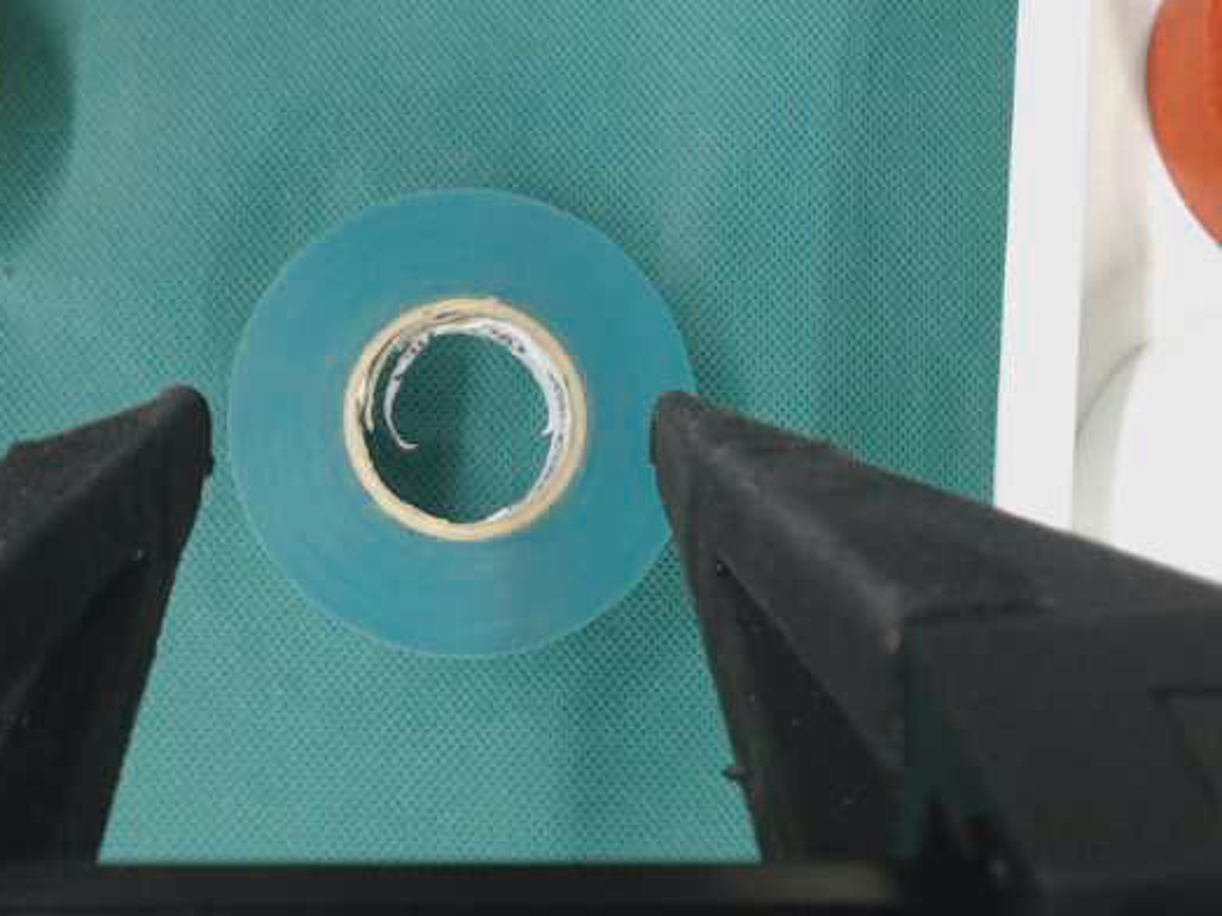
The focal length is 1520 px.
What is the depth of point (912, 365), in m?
0.253
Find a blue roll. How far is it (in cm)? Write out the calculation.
Position in the image: (498, 267)
Opposite edges: (417, 651), (494, 192)
Size in pixels = √((494 - 417)² + (651 - 192)²) = 465 px
Real size ≈ 7.1 cm
Depth = focal length × real size / size in pixels = 1520 × 7.1 / 465 = 23.2 cm
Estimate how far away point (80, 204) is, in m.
0.246
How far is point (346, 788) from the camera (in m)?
0.236
